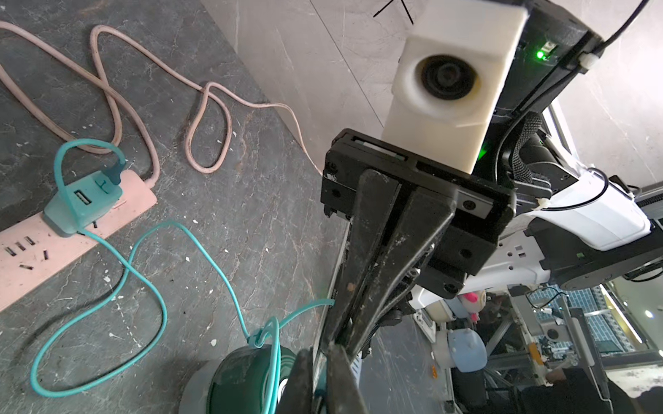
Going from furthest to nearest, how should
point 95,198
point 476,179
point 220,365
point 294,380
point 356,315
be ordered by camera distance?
point 220,365, point 95,198, point 476,179, point 356,315, point 294,380

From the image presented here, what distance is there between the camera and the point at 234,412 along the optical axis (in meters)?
0.226

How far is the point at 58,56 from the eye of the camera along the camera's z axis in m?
0.296

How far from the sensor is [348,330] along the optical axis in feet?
0.368

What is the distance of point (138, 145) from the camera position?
0.341m

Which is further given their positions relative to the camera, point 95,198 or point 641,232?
point 641,232

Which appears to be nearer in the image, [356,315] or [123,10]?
[356,315]

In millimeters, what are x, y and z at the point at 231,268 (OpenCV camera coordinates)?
(-139, 80, 385)

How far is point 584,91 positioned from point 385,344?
62.8 centimetres

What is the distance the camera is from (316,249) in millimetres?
571

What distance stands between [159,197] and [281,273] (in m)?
0.211

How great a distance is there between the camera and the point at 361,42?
61.1 cm

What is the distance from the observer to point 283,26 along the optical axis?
0.624 metres

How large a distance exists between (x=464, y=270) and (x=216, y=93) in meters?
0.496

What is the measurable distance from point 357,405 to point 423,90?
0.303 ft

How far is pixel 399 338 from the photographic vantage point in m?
0.711

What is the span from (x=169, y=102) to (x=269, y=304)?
0.316 metres

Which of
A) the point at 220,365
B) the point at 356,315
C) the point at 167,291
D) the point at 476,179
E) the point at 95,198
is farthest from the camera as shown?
the point at 167,291

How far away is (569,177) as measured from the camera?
9.86 inches

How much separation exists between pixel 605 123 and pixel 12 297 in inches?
35.49

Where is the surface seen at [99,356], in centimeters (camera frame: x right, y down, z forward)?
(-20.2, 12.2, 23.7)

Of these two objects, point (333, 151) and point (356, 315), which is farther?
point (333, 151)

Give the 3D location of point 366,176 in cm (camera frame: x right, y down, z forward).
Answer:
(1.6, -1.3, 13.3)
